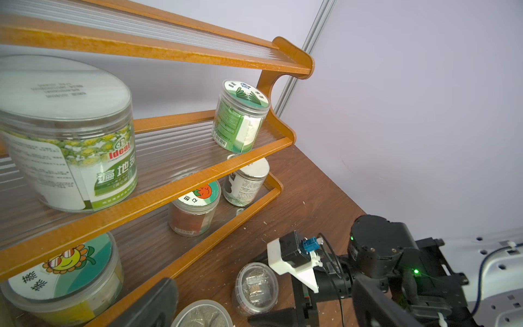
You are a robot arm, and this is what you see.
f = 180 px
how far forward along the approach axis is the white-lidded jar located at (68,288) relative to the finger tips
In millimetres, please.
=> About 51 millimetres.
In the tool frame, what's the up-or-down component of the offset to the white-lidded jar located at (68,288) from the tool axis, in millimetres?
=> Down: 82 millimetres.
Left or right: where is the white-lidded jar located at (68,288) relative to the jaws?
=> Left.
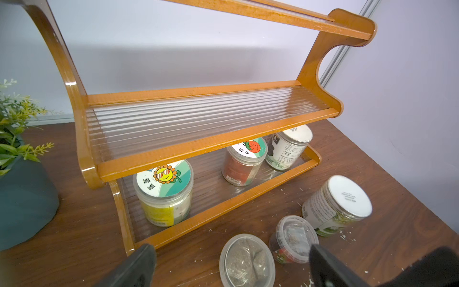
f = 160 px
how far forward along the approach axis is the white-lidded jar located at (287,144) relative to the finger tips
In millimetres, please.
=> About 273 millimetres.
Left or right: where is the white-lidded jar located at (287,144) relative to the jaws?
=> Right.
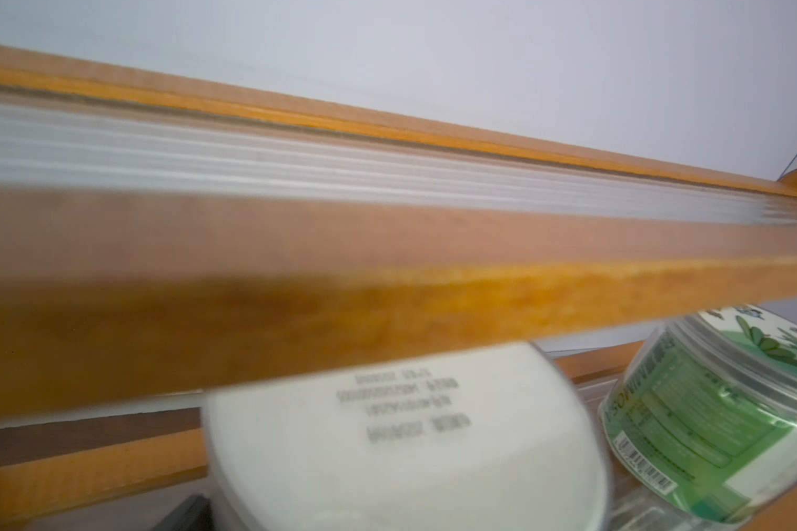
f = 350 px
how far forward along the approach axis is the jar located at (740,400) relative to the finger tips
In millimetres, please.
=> About 60 millimetres.
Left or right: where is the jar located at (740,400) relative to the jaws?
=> Right.
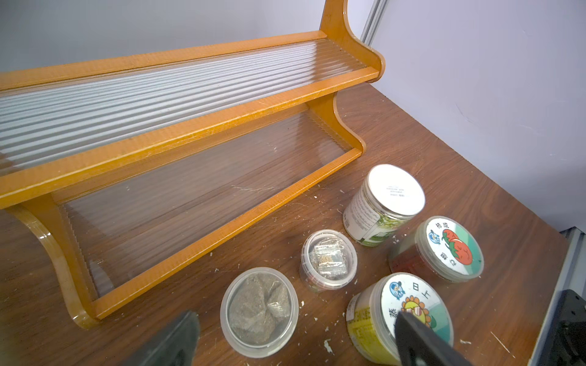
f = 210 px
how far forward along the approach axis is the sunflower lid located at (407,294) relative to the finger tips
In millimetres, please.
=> About 93 millimetres.
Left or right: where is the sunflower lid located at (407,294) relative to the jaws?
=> Right.
